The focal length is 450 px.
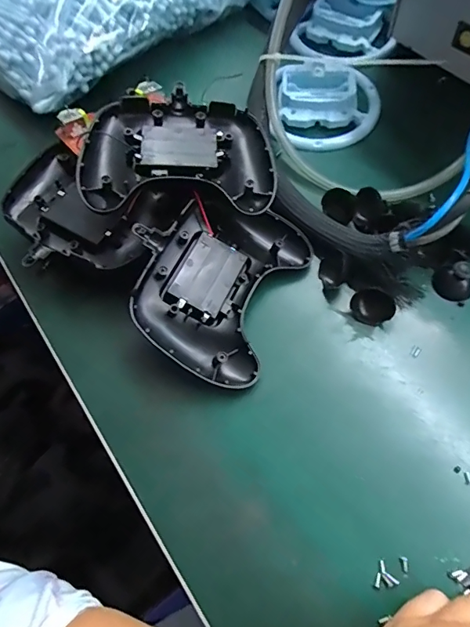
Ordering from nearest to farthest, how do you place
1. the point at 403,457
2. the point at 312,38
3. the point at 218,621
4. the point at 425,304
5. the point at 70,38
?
the point at 218,621, the point at 403,457, the point at 425,304, the point at 70,38, the point at 312,38

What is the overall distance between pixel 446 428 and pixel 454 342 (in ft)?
0.185

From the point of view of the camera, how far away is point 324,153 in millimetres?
352

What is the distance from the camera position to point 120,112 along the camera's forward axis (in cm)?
30.7

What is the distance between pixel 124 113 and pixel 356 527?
29.7 centimetres

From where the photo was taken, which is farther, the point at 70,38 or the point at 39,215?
the point at 70,38

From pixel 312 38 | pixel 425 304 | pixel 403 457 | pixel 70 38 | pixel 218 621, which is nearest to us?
pixel 218 621

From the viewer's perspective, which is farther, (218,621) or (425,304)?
(425,304)

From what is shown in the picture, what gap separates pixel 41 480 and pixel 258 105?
24.73 inches

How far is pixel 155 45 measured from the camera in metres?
0.408

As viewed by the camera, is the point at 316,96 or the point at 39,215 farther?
the point at 316,96

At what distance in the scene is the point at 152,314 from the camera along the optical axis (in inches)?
10.71

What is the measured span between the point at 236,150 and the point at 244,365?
14.7cm

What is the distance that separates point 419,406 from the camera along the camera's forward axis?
26.3cm

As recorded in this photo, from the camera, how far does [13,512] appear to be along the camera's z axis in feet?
2.186

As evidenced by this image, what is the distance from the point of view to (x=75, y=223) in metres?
0.300

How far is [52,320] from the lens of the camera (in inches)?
11.88

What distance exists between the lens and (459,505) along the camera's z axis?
24.1 cm

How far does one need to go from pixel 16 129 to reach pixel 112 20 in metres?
0.155

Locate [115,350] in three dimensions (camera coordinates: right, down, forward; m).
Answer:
(-0.077, 0.024, 0.289)

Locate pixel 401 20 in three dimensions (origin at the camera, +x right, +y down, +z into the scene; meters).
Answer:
(0.143, -0.251, 0.382)

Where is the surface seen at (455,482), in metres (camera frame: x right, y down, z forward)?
(0.121, 0.093, 0.246)

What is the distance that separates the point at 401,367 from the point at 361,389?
1.19 inches
